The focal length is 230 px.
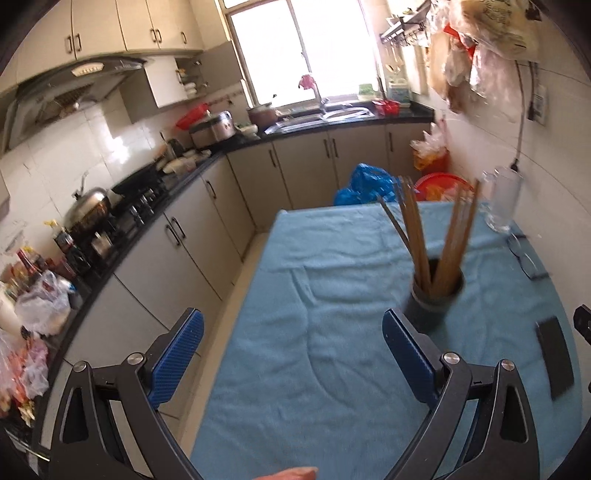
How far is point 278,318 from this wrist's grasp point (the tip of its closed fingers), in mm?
288

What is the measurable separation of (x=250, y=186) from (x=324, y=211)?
3.764 ft

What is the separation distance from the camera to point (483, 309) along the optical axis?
0.955 ft

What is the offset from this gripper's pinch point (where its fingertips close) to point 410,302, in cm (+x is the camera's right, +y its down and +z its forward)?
(17.4, 4.9, 17.0)

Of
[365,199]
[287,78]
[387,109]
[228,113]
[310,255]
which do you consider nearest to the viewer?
[310,255]

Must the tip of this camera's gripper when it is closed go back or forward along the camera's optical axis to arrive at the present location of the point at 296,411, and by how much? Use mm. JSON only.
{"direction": "forward", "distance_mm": 133}

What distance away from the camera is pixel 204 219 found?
124.9 cm

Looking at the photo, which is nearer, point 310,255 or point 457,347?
point 457,347

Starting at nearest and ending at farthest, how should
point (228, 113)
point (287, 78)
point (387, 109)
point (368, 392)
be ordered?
point (368, 392) → point (387, 109) → point (228, 113) → point (287, 78)

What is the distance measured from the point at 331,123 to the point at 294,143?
27.3 centimetres

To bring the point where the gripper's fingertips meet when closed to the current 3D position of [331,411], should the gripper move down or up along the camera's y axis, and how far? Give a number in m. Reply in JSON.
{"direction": "down", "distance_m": 0.197}

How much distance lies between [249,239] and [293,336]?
1498mm

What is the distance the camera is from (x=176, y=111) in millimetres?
1583

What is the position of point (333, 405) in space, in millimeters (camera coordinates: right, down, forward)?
(56, 226, 260)

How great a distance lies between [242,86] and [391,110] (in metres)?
1.251

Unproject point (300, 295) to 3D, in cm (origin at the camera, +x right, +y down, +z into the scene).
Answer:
(1.2, 9.4, 43.1)

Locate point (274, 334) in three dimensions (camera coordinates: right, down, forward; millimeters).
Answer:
(-33, 154, 376)

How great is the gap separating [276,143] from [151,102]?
3.038ft

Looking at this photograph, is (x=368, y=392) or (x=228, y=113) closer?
(x=368, y=392)

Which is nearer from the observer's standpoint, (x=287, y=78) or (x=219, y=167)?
(x=219, y=167)

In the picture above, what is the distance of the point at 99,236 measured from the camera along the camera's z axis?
2.237 feet

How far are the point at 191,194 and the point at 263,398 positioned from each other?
3.654 ft

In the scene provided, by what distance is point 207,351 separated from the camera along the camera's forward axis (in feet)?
3.715

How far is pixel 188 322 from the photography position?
0.315 feet

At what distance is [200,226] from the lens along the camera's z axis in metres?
1.207

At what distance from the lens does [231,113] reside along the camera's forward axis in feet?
5.680

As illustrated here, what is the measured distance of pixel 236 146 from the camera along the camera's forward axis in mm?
1437
